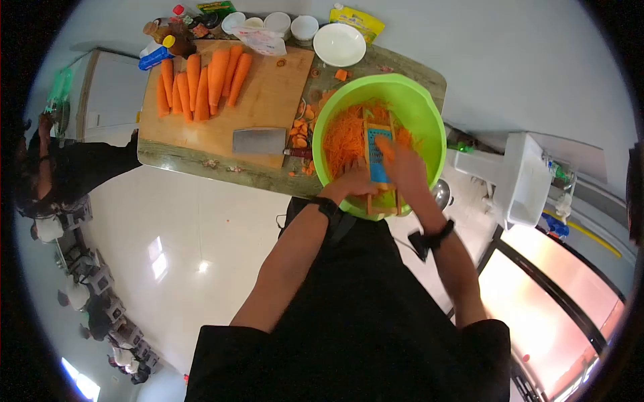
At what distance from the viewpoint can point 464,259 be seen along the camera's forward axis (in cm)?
33.3

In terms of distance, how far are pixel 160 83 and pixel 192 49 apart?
0.577 ft

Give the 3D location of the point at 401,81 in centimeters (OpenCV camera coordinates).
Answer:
(19.1, -29.9, 45.7)

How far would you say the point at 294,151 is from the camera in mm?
644

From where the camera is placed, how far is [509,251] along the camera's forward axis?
1.530 meters

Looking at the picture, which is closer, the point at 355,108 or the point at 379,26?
the point at 379,26

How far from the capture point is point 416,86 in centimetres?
46.3

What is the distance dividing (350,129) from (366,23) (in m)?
0.336

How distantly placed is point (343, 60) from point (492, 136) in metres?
1.265

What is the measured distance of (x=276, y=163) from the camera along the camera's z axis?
0.659 metres

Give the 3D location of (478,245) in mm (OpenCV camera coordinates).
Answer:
(1832, 612, 1982)

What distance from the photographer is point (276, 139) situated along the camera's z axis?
0.624 meters

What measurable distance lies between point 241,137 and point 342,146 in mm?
331

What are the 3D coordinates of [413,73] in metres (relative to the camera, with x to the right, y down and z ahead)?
(0.309, -0.445, 0.609)

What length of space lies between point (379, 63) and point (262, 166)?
1.800 ft

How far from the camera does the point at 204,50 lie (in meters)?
0.496

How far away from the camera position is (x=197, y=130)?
0.591m

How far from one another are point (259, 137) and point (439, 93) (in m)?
0.683

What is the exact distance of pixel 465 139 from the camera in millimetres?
1377
